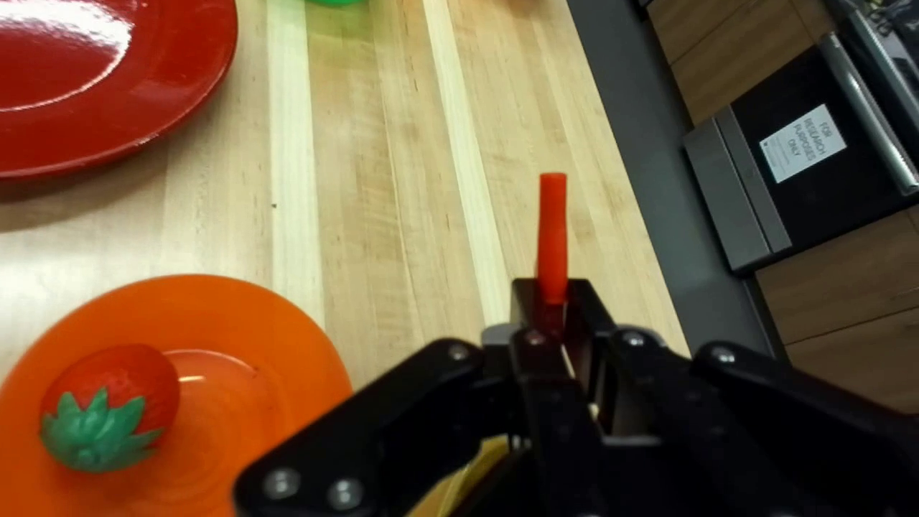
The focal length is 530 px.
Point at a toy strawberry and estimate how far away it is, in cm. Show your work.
Pixel: (144, 374)
Edges: (90, 355), (131, 465)
Span in the image = √((131 - 90)² + (465 - 355)²) = 117 px
Real span ≈ 4.1 cm
Distance = focal length × real span / span in the image = 530 × 4.1 / 117 = 18.6 cm
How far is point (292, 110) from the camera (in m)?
0.327
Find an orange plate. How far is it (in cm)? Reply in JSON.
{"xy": [287, 344], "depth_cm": 23.0}
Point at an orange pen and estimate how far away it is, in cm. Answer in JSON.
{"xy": [552, 237], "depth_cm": 16.6}
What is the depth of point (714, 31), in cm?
230.4
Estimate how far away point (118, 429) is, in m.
0.176
